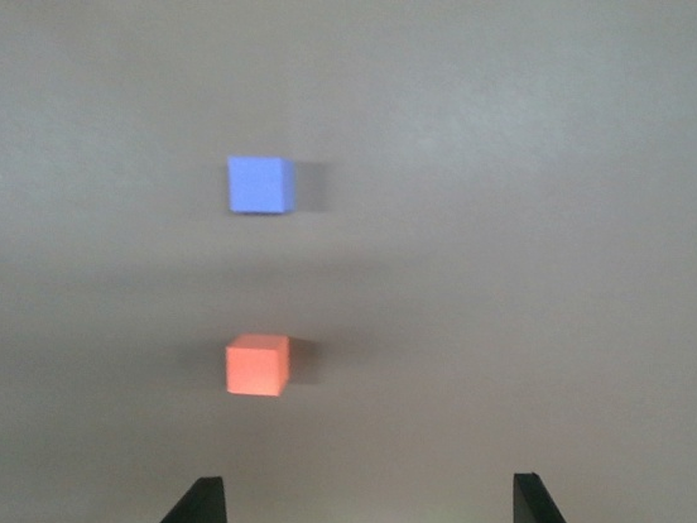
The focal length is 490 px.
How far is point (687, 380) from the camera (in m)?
0.662
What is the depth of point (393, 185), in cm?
60.7
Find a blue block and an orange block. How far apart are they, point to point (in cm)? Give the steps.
Blue block: pixel (263, 182), depth ≈ 55.7 cm
Orange block: pixel (256, 359), depth ≈ 61.1 cm
Offset across the image ≈ 20.9 cm
Depth offset = 61.1 − 55.7 = 5.4 cm
Total distance = √(offset across the image² + depth offset²) = √(20.9² + 5.4²) = 21.6 cm
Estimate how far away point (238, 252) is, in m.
0.635
